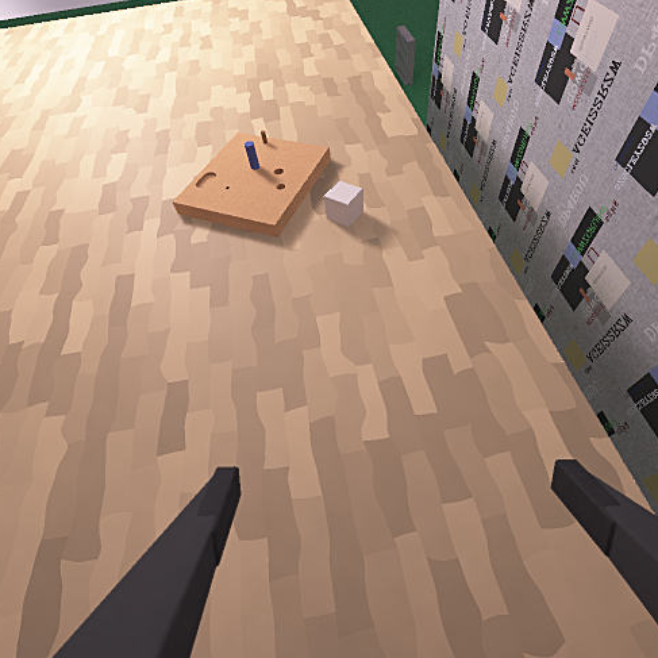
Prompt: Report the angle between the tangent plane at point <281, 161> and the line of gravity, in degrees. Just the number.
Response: 90

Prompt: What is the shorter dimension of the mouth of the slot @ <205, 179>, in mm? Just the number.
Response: 17

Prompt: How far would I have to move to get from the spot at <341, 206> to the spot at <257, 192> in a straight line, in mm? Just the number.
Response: 109

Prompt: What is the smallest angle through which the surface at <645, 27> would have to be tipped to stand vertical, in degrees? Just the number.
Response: 0

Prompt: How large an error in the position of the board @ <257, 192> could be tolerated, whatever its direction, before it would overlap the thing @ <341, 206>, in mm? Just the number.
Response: 40

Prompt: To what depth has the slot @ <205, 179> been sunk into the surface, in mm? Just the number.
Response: 4

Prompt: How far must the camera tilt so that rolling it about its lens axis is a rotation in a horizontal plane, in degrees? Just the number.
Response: 35

